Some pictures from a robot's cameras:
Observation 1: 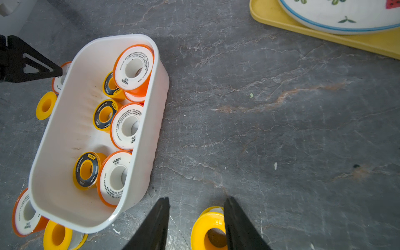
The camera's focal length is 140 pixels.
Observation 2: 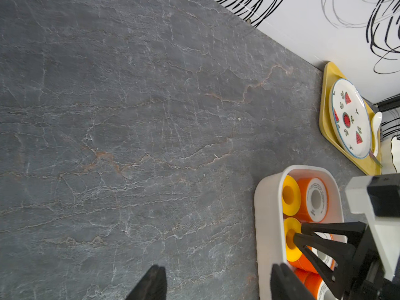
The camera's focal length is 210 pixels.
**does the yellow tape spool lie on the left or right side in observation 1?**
left

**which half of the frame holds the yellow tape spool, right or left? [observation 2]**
right

